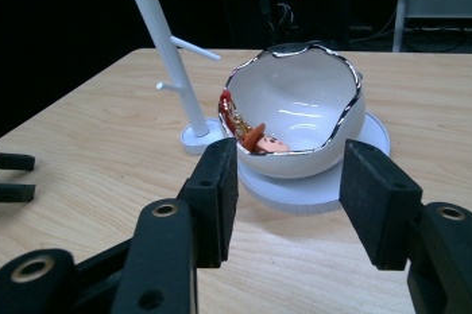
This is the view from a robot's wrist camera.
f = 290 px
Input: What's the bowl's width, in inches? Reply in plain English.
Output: Edge to edge, the bowl spans 5.1 inches.
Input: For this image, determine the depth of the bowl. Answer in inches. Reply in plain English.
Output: From the viewpoint of this photo, the bowl is 12.8 inches away.
